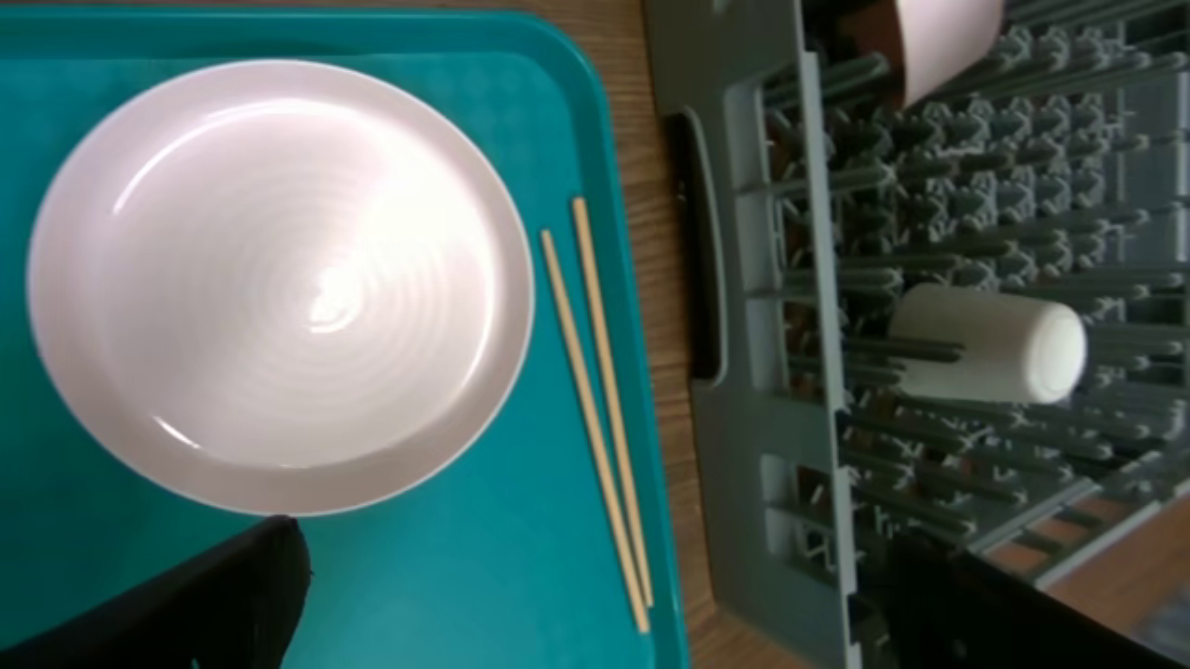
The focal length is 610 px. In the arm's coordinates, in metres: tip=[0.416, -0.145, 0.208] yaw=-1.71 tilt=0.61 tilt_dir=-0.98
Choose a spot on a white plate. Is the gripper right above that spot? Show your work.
White plate: pixel (283, 262)
Going straight down, the gripper lands at: (388, 382)
Gap right in the image ≈ -0.042 m
Gap up in the image ≈ 0.053 m
Image right, in the arm's axes = (cos(yaw), sin(yaw)) = (cos(-1.71), sin(-1.71)) = (-0.139, -0.990)
Image up, in the arm's axes = (-sin(yaw), cos(yaw)) = (0.990, -0.139)
Move = gap right · image right + gap up · image up = -0.042 · (-0.139, -0.990) + 0.053 · (0.990, -0.139) = (0.058, 0.034) m
New position = tip + move = (0.416, -0.145) + (0.058, 0.034) = (0.474, -0.111) m
Distance to move = √(0.058² + 0.034²) = 0.067 m
Lined up (within 0.02 m)? 0.067 ≥ 0.02, so no
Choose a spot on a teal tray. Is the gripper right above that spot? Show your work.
Teal tray: pixel (469, 569)
Going straight down, the gripper lands at: (388, 382)
Gap right in the image ≈ 0.038 m
Gap up in the image ≈ -0.099 m
Image right, in the arm's axes = (cos(yaw), sin(yaw)) = (cos(-1.71), sin(-1.71)) = (-0.139, -0.990)
Image up, in the arm's axes = (-sin(yaw), cos(yaw)) = (0.990, -0.139)
Move = gap right · image right + gap up · image up = 0.038 · (-0.139, -0.990) + (-0.099) · (0.990, -0.139) = (-0.103, -0.024) m
New position = tip + move = (0.416, -0.145) + (-0.103, -0.024) = (0.313, -0.169) m
Distance to move = √((-0.103)² + (-0.024)²) = 0.106 m
Lined up (within 0.02 m)? 0.106 ≥ 0.02, so no
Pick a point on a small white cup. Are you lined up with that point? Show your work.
Small white cup: pixel (1018, 333)
Going straight down, the gripper lands at: (388, 382)
Gap right in the image ≈ 0.313 m
Gap up in the image ≈ 0.021 m
Image right, in the arm's axes = (cos(yaw), sin(yaw)) = (cos(-1.71), sin(-1.71)) = (-0.139, -0.990)
Image up, in the arm's axes = (-sin(yaw), cos(yaw)) = (0.990, -0.139)
Move = gap right · image right + gap up · image up = 0.313 · (-0.139, -0.990) + 0.021 · (0.990, -0.139) = (-0.023, -0.313) m
New position = tip + move = (0.416, -0.145) + (-0.023, -0.313) = (0.393, -0.458) m
Distance to move = √((-0.023)² + (-0.313)²) = 0.314 m
Lined up (within 0.02 m)? 0.314 ≥ 0.02, so no
